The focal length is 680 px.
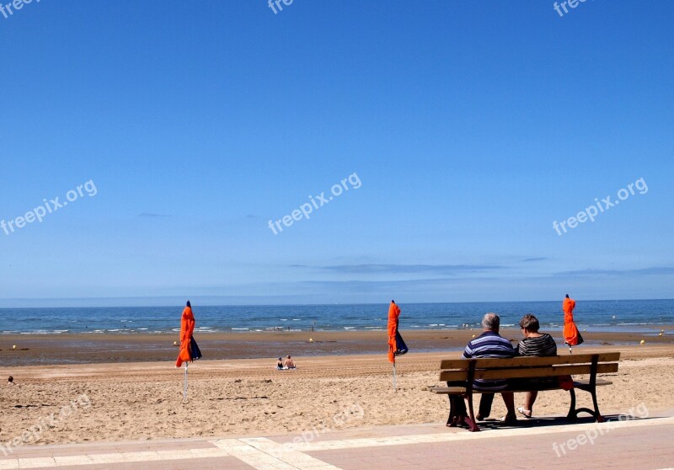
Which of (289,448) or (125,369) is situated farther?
(125,369)

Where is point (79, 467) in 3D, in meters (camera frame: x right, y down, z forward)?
(-2.28, 2.05, 6.02)

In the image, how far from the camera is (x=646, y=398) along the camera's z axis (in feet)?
37.4

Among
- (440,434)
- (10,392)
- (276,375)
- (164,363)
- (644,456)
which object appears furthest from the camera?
(164,363)

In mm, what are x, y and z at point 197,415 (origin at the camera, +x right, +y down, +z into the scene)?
(-2133, 2765, 10406)

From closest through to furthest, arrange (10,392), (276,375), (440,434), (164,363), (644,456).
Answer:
1. (644,456)
2. (440,434)
3. (10,392)
4. (276,375)
5. (164,363)

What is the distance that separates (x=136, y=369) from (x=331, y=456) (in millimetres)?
16766

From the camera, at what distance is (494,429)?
792 cm

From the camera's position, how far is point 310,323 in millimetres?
73500

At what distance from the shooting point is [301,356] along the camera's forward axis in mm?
29188

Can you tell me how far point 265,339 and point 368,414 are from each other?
34896 millimetres

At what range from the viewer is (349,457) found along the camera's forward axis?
21.0 feet

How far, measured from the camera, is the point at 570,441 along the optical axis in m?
7.05

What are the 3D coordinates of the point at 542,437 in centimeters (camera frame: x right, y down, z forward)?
(221, 218, 731)

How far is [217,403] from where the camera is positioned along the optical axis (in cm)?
1243

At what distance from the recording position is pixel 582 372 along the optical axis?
858cm

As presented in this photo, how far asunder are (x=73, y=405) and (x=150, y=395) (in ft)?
6.08

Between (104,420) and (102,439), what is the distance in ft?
5.13

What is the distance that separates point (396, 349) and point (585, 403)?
439cm

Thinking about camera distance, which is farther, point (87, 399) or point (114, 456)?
point (87, 399)

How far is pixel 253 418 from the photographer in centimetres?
997

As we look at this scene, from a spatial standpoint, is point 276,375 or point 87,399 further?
point 276,375

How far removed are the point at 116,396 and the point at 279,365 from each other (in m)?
8.61
